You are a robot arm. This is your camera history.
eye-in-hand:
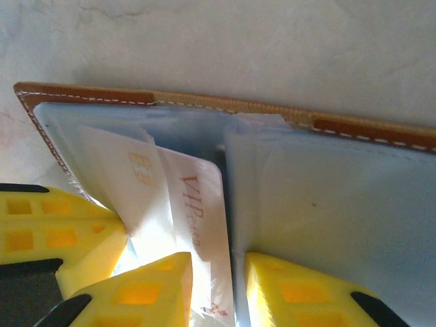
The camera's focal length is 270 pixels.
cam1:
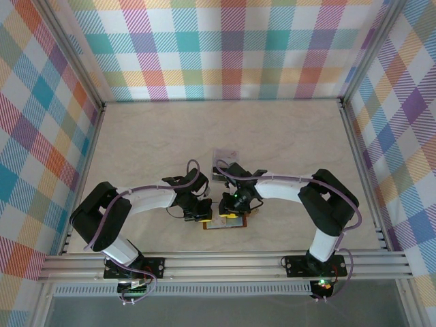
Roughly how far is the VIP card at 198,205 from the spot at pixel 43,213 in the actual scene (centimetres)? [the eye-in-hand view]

6.7

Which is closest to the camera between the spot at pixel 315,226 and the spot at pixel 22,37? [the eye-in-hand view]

spot at pixel 315,226

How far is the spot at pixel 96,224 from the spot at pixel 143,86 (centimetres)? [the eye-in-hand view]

6.1

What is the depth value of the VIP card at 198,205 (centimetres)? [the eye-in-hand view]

7.8

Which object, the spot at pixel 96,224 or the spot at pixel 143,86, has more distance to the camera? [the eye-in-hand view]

spot at pixel 96,224

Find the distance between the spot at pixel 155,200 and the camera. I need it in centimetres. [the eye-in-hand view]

8.9

